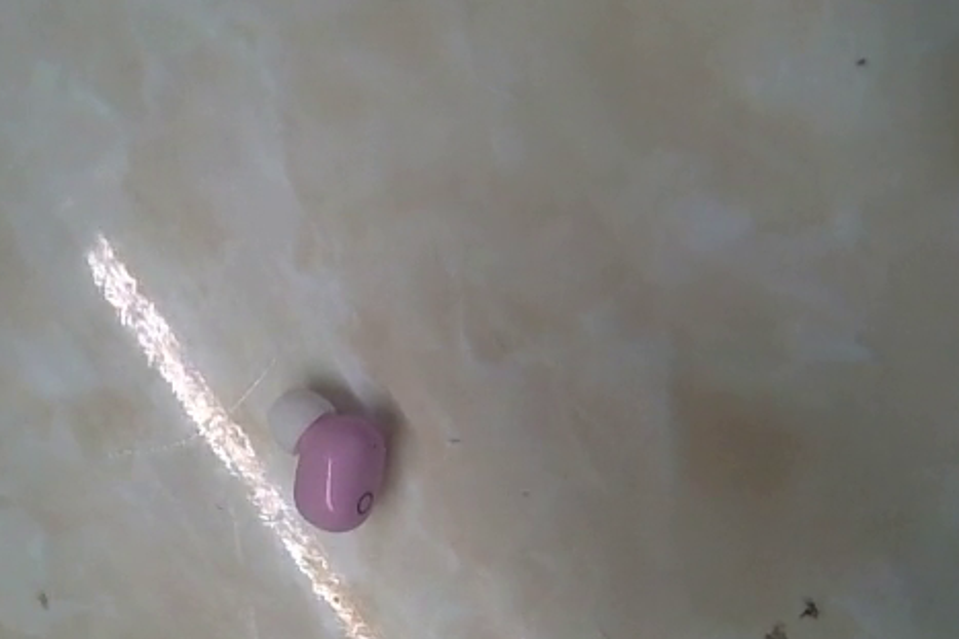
In this image, the depth of the small pink earbud is roughly 143 millimeters.
Based on the photo, the length of the small pink earbud is estimated at 26 millimeters.
A gripper closing on the small pink earbud needs an opening of about 17 millimeters.
